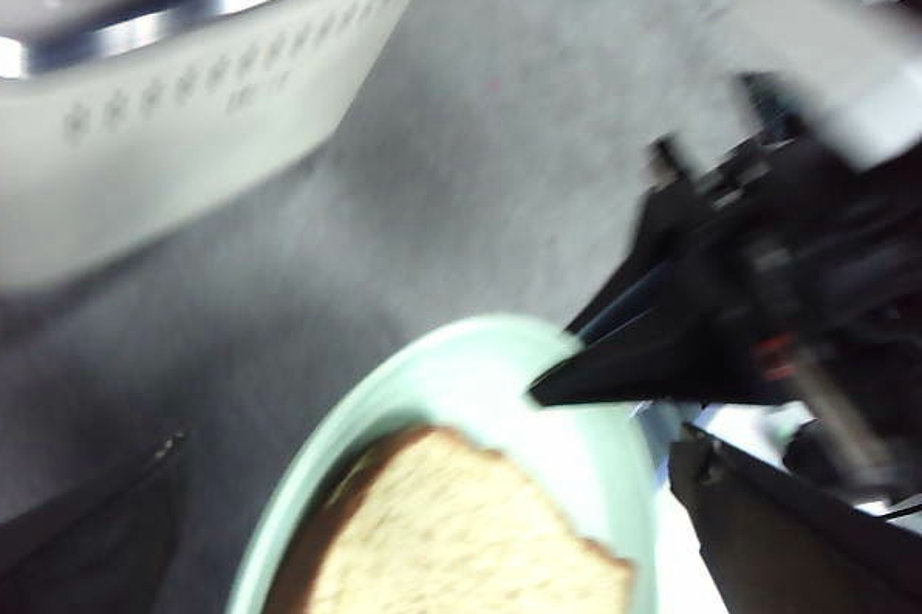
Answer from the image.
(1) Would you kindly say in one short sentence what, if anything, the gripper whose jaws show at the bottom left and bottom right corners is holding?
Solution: It does not appear to be holding anything.
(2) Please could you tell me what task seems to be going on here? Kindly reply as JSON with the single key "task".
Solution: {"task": "moving a slice of bread into or out of a green dish using two robot arms"}
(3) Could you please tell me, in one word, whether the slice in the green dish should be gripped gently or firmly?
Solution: Gently
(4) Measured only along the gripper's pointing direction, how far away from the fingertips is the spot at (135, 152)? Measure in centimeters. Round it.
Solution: 16
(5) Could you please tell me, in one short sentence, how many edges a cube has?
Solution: A cube has twelve edges.
